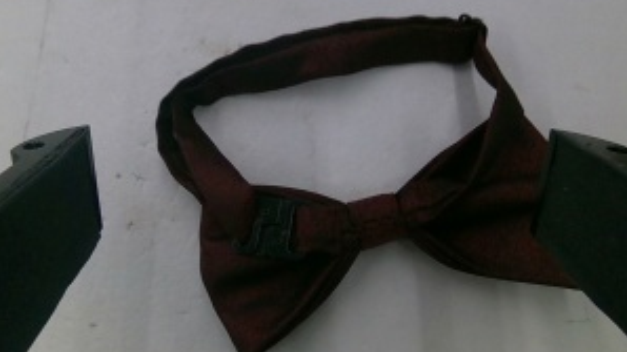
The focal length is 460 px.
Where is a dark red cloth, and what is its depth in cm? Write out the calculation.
Position in the image: (463, 209)
Opposite edges: (202, 214), (540, 134)
Apparent size = sqrt((540 - 202)^2 + (214 - 134)^2) = 347 px
True size ≈ 11.6 cm
Depth = focal length * true size / apparent size = 460 * 11.6 / 347 = 15.4 cm
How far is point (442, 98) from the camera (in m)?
0.169
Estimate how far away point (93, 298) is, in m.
0.170
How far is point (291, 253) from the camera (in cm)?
14.0
